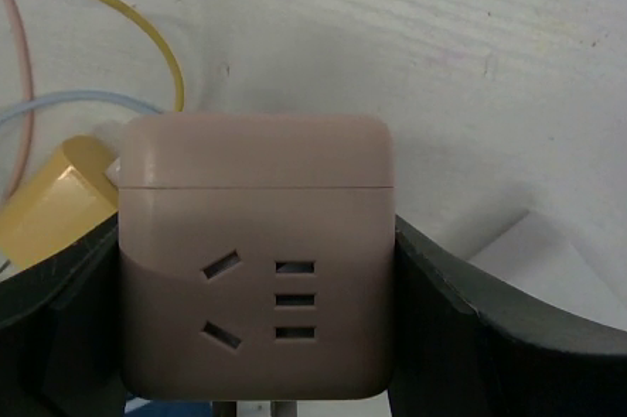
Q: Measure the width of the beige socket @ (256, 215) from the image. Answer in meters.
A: 0.05
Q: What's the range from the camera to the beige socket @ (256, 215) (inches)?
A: 4
